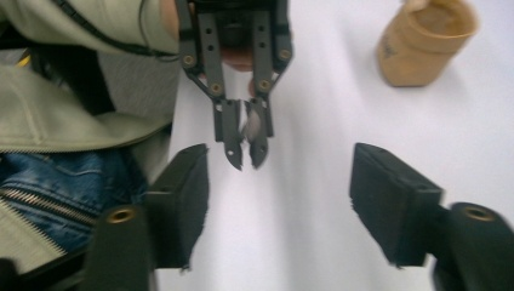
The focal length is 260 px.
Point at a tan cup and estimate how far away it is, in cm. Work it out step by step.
Pixel: (427, 33)
Edge pixels: (396, 17), (448, 60)
Size in the image = √((448 − 396)² + (60 − 17)²) = 67 px
Real size ≈ 6.9 cm
Depth = focal length × real size ÷ size in the image = 260 × 6.9 ÷ 67 = 26.8 cm
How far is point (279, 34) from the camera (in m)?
0.162
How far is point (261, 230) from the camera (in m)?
0.243
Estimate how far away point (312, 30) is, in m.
0.365
